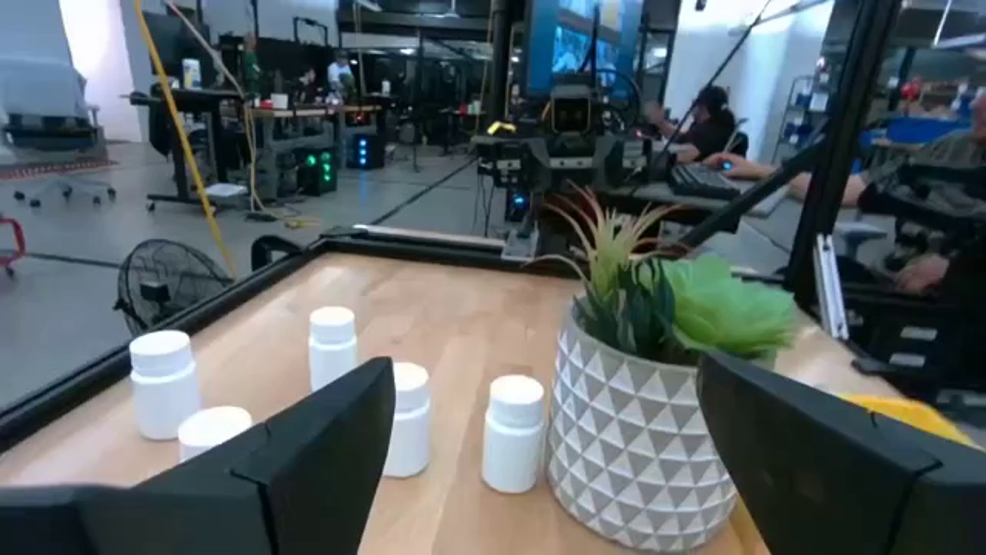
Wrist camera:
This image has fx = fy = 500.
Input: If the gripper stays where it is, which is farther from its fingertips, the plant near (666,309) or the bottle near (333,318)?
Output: bottle
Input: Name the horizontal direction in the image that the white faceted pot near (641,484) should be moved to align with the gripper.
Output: left
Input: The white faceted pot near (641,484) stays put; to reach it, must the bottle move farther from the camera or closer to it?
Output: closer
